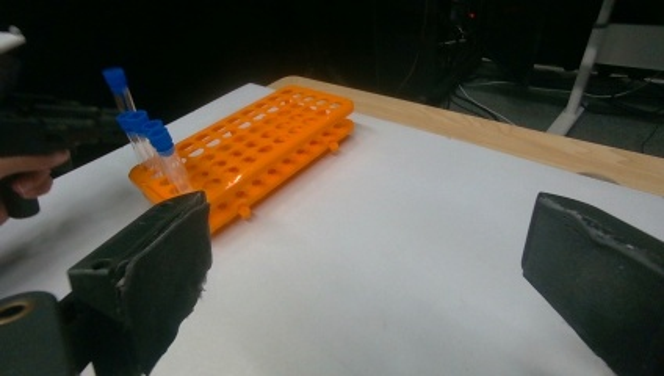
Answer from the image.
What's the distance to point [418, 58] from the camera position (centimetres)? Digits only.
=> 146.6
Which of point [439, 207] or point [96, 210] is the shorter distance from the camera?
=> point [439, 207]
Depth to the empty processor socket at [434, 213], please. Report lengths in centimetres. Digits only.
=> Not in frame
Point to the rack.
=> [259, 148]
